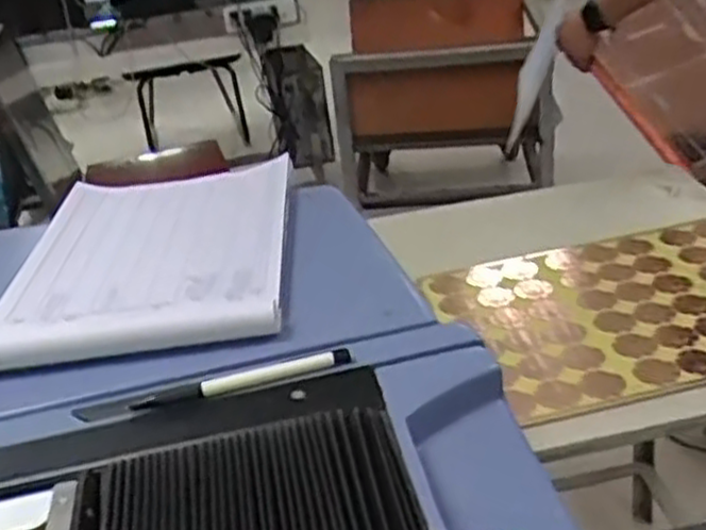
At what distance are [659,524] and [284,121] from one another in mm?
1783

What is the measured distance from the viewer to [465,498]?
0.44m

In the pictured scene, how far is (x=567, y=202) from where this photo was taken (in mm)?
1173

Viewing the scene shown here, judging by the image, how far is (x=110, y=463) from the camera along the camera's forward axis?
0.48 m

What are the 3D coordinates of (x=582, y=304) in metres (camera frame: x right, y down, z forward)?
(0.262, 0.046, 0.932)

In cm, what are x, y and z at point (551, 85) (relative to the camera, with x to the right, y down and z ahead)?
(47.1, -42.6, 193.8)

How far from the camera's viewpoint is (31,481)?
0.47m

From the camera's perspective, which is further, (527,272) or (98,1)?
(98,1)

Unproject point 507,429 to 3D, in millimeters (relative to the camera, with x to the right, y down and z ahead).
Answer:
(94, 100, 496)

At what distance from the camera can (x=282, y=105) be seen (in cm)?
275.0

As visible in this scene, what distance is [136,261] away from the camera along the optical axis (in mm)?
666

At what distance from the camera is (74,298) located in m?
0.62

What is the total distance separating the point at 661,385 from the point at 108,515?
0.56 m

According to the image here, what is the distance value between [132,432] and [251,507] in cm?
10.9

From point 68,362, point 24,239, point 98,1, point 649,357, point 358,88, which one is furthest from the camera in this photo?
point 98,1

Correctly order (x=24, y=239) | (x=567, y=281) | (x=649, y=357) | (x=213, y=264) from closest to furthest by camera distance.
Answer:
(x=213, y=264) → (x=24, y=239) → (x=649, y=357) → (x=567, y=281)

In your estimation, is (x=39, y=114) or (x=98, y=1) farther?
(x=98, y=1)

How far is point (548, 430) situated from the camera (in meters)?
0.77

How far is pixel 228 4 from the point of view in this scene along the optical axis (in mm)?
2625

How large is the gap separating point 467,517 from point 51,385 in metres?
0.29

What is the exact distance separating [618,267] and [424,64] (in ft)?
4.20

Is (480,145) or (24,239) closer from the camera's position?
(24,239)

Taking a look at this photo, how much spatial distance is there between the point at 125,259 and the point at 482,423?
333mm
